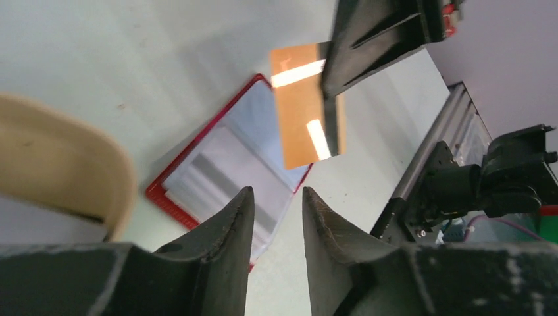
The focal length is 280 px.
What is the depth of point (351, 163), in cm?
33.7
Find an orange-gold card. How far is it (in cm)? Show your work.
Position in the image: (310, 115)
Opposite edges: (300, 46), (318, 160)
Size in the image = sqrt((318 - 300)**2 + (160 - 46)**2) = 115 px
Real size ~ 8.1 cm
Distance = focal length * real size / size in the image = 280 * 8.1 / 115 = 19.7 cm
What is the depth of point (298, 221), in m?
0.273
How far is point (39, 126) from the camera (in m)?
0.160
